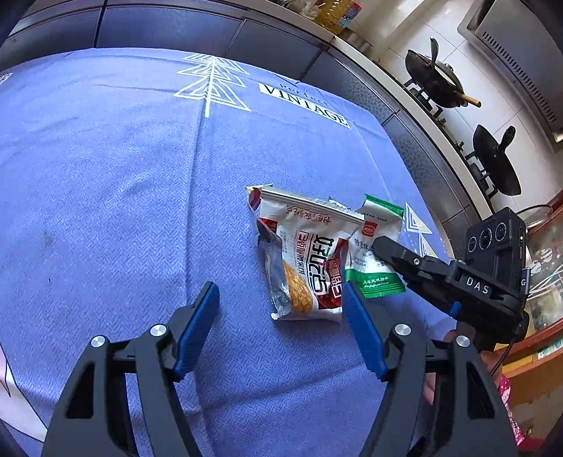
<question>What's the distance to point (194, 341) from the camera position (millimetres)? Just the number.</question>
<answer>76</answer>
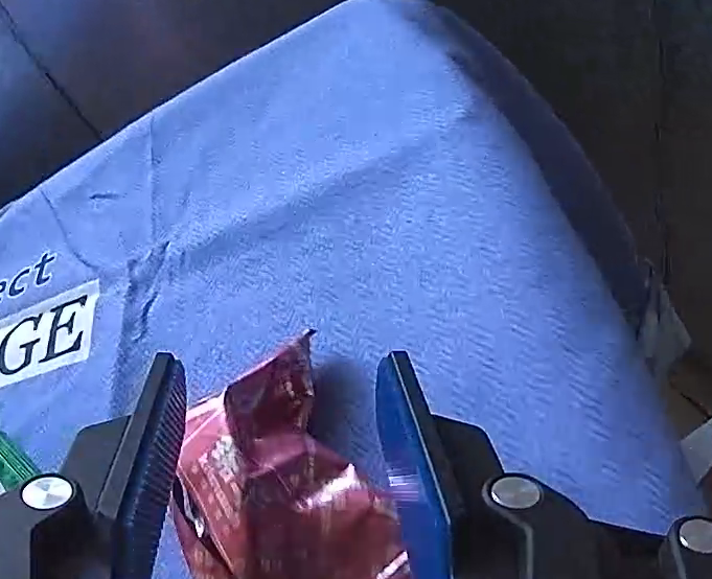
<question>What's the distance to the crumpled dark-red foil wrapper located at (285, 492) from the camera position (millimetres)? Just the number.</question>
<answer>132</answer>
